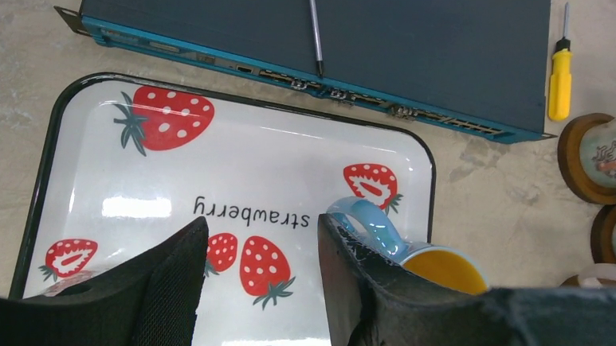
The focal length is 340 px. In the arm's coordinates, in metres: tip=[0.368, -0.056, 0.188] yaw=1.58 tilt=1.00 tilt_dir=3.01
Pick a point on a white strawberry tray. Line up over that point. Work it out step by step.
White strawberry tray: at (175, 153)
Spot straight below the gripper: (235, 218)
Offset right in the image ≈ -0.055 m
Offset up in the image ≈ 0.058 m
Image right, in the arm's axes = (cos(yaw), sin(yaw)) = (cos(1.58), sin(1.58)) = (-0.009, 1.000)
Image up, in the arm's axes = (-sin(yaw), cos(yaw)) = (-1.000, -0.009)
Move = offset right × image right + offset up × image up = -0.055 × (-0.009, 1.000) + 0.058 × (-1.000, -0.009) = (-0.058, -0.056) m
Goal = tip + move = (0.368, -0.056) + (-0.058, -0.056) = (0.310, -0.112) m
Length of the move = √((-0.058)² + (-0.056)²) = 0.081 m
Lined up before the move (within 0.02 m)? 0.081 ≥ 0.02, so no
